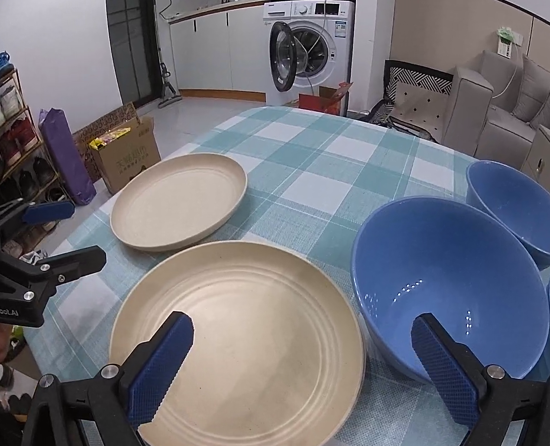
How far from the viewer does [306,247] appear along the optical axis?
286 mm

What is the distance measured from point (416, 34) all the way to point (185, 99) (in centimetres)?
217.7

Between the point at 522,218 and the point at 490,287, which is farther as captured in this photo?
the point at 522,218

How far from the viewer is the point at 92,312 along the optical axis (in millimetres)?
235

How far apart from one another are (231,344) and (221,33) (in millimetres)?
2338

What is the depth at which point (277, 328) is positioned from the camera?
212 mm

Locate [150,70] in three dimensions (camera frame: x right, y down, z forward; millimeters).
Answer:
(-1255, -1503, 2090)

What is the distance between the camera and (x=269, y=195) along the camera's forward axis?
0.356 metres

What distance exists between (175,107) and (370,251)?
256.3cm

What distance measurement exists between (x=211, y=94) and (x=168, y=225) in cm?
235.8

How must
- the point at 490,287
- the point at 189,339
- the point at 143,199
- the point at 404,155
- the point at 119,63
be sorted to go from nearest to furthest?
the point at 189,339 → the point at 490,287 → the point at 143,199 → the point at 404,155 → the point at 119,63

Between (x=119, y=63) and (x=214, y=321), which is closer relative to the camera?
(x=214, y=321)

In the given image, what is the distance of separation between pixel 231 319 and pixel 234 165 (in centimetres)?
22.9

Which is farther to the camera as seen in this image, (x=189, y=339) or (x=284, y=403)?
(x=284, y=403)

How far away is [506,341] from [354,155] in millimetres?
367

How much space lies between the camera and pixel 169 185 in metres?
0.385

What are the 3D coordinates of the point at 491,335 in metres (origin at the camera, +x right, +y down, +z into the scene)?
(0.176, 0.091, 0.149)

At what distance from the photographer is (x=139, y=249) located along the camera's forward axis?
10.90 inches

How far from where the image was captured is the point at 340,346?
0.617 feet

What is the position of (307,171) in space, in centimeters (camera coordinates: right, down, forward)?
(4.8, -7.8, 39.5)

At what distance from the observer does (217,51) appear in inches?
75.24

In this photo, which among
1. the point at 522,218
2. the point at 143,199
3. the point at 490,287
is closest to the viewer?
the point at 490,287

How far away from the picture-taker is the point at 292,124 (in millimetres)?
536
